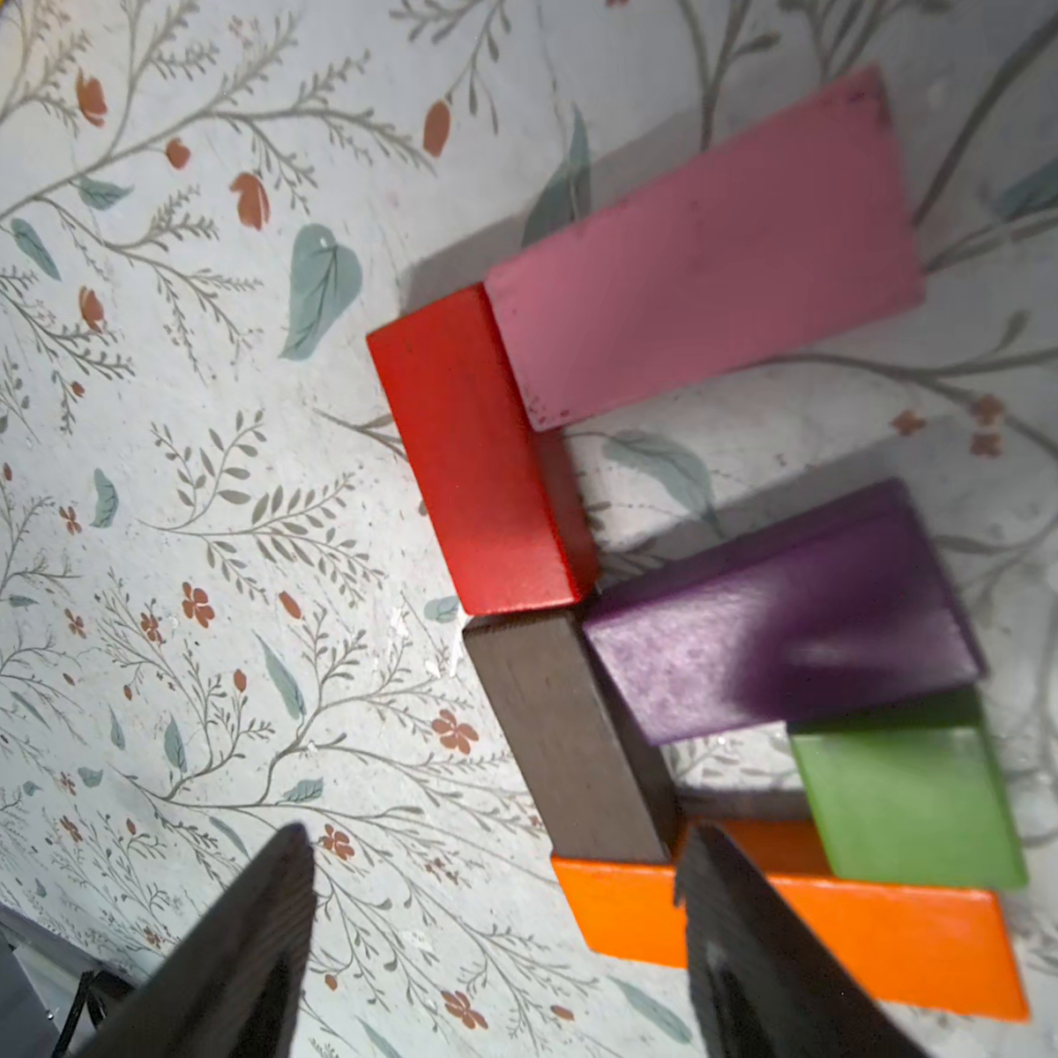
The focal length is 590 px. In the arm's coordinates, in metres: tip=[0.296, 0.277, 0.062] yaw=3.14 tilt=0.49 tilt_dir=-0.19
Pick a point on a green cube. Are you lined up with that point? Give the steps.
Green cube: at (898, 769)
Where the gripper would land: (595, 710)
Error right in the picture ≈ 0.054 m
Error up in the picture ≈ 0.007 m (measured in the arm's xy plane; from this camera angle, the point appears below the landing spot)
Picture right, in the arm's axes = (cos(yaw), sin(yaw)) = (cos(3.14), sin(3.14)) = (-1.000, 0.002)
Picture up, in the arm's axes = (-sin(yaw), cos(yaw)) = (-0.002, -1.000)
Move = error right × picture right + error up × picture up = 0.054 × (-1.000, 0.002) + 0.007 × (-0.002, -1.000) = (-0.054, -0.007) m
Goal = tip + move = (0.296, 0.277) + (-0.054, -0.007) = (0.242, 0.270) m
Distance to move = √((-0.054)² + (-0.007)²) = 0.054 m
Lined up (within 0.02 m)? 0.054 ≥ 0.02, so no
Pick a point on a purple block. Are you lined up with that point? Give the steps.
Purple block: at (810, 622)
Where the gripper would land: (595, 710)
Error right in the picture ≈ 0.037 m
Error up in the picture ≈ 0.029 m
Picture right, in the arm's axes = (cos(yaw), sin(yaw)) = (cos(3.14), sin(3.14)) = (-1.000, 0.002)
Picture up, in the arm's axes = (-sin(yaw), cos(yaw)) = (-0.002, -1.000)
Move = error right × picture right + error up × picture up = 0.037 × (-1.000, 0.002) + 0.029 × (-0.002, -1.000) = (-0.037, -0.029) m
Goal = tip + move = (0.296, 0.277) + (-0.037, -0.029) = (0.259, 0.248) m
Distance to move = √((-0.037)² + (-0.029)²) = 0.047 m
Lined up (within 0.02 m)? 0.047 ≥ 0.02, so no
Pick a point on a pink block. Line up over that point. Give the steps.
Pink block: at (757, 251)
Where the gripper would land: (595, 710)
Error right in the picture ≈ 0.021 m
Error up in the picture ≈ 0.084 m
Picture right, in the arm's axes = (cos(yaw), sin(yaw)) = (cos(3.14), sin(3.14)) = (-1.000, 0.002)
Picture up, in the arm's axes = (-sin(yaw), cos(yaw)) = (-0.002, -1.000)
Move = error right × picture right + error up × picture up = 0.021 × (-1.000, 0.002) + 0.084 × (-0.002, -1.000) = (-0.021, -0.084) m
Goal = tip + move = (0.296, 0.277) + (-0.021, -0.084) = (0.275, 0.193) m
Distance to move = √((-0.021)² + (-0.084)²) = 0.087 m
Lined up before the move (within 0.02 m)? 0.087 ≥ 0.02, so no
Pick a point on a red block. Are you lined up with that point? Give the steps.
Red block: at (493, 472)
Where the gripper would land: (595, 710)
Error right in the picture ≈ -0.023 m
Error up in the picture ≈ 0.047 m
Picture right, in the arm's axes = (cos(yaw), sin(yaw)) = (cos(3.14), sin(3.14)) = (-1.000, 0.002)
Picture up, in the arm's axes = (-sin(yaw), cos(yaw)) = (-0.002, -1.000)
Move = error right × picture right + error up × picture up = -0.023 × (-1.000, 0.002) + 0.047 × (-0.002, -1.000) = (0.023, -0.047) m
Goal = tip + move = (0.296, 0.277) + (0.023, -0.047) = (0.319, 0.230) m
Distance to move = √(0.023² + (-0.047)²) = 0.052 m
Lined up (within 0.02 m)? 0.052 ≥ 0.02, so no
